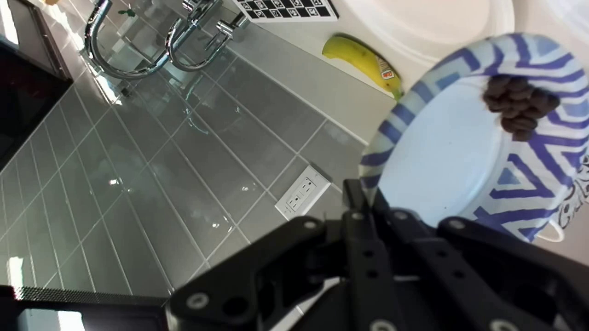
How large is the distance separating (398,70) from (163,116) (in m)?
0.85

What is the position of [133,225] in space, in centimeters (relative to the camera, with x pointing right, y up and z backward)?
(-48.3, -17.4, -99.9)

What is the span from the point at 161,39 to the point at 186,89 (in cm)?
37.9

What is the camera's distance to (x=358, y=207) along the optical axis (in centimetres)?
13.5

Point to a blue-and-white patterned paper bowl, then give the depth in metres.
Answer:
(437, 156), 0.177 metres

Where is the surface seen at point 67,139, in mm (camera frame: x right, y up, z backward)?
(-999, 121, -1470)

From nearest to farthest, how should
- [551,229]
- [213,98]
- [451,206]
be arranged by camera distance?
[451,206]
[551,229]
[213,98]

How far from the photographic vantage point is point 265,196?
771 mm

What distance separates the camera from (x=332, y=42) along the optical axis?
58.7 centimetres

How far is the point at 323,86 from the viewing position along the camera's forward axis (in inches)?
31.15

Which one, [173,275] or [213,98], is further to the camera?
[213,98]

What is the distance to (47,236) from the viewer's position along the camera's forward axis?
1249 millimetres

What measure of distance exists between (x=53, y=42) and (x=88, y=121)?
104.9 centimetres

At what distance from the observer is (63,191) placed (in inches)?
51.67

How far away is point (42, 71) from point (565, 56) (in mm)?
2067

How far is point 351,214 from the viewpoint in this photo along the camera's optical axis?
12.8cm

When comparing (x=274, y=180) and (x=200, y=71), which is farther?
(x=200, y=71)

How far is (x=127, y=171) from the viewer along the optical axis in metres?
1.12
